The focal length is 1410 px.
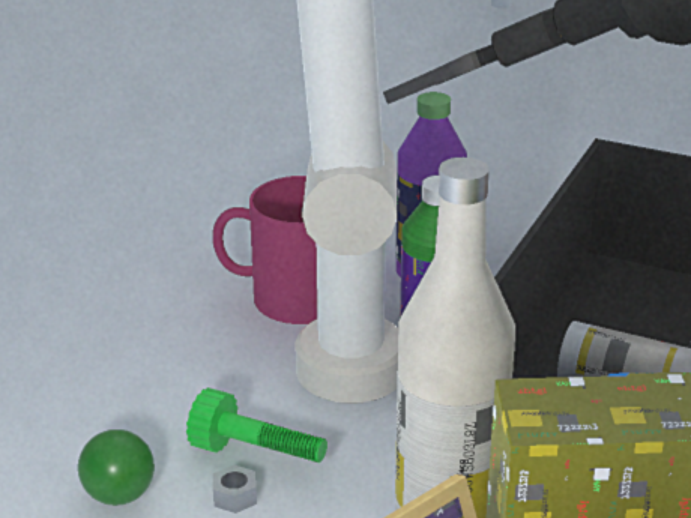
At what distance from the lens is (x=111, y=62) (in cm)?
177.8

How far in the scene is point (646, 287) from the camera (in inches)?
51.39

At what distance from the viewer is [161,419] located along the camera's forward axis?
44.83 inches

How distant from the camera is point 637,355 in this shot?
1.125 meters

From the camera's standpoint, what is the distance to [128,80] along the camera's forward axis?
1.729 m

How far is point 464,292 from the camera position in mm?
879

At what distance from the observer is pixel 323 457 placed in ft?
3.510

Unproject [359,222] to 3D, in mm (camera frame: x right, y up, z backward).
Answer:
(11, 27, -1075)

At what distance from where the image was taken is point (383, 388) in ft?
3.785

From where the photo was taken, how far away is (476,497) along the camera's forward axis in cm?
94.6
